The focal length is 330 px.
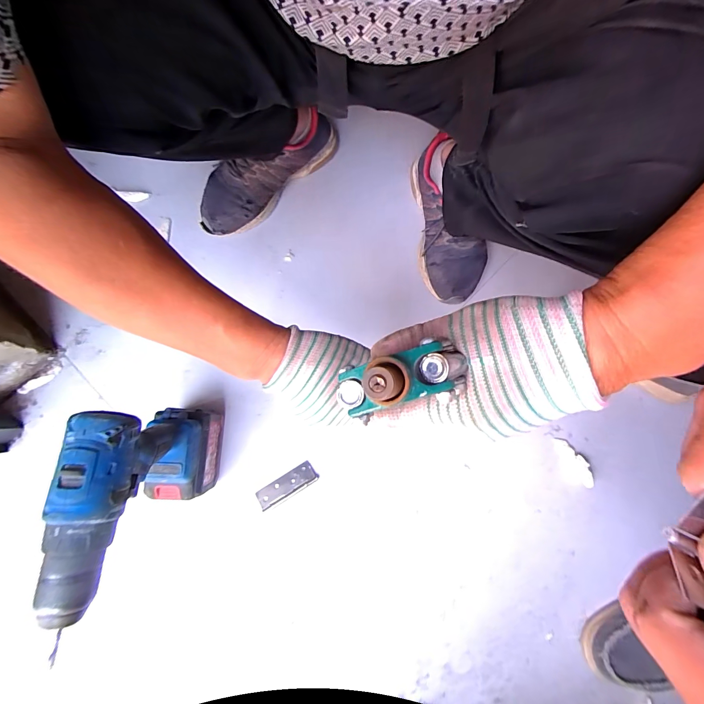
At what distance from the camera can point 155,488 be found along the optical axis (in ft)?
1.365

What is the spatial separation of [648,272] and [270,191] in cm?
54.5

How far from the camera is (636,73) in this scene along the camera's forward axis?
0.205 m

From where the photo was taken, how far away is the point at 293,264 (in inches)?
22.86

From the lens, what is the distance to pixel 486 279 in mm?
593

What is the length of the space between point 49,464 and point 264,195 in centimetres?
55.8

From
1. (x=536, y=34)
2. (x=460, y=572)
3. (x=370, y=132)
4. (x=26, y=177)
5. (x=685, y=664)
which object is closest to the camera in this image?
(x=685, y=664)

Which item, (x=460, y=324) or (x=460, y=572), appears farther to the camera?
(x=460, y=572)

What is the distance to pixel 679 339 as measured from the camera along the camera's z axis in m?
0.162

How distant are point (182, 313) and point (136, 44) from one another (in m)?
0.189

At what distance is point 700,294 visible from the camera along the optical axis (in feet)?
0.503

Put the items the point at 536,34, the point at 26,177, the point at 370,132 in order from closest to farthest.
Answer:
1. the point at 26,177
2. the point at 536,34
3. the point at 370,132

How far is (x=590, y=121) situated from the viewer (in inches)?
8.80

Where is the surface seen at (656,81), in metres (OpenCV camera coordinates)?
(0.179, -0.159, 0.197)

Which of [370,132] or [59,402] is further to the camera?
[370,132]

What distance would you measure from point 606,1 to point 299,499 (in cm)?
58.2

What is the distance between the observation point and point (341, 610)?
0.474 metres

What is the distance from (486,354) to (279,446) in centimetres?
40.0

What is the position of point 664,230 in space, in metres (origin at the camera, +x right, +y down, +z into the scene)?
(0.155, -0.060, 0.166)

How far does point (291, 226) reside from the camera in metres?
0.594

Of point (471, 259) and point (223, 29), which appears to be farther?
point (471, 259)

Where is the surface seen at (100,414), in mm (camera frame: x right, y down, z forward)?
(-208, 52, 277)

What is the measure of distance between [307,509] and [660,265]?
0.485m
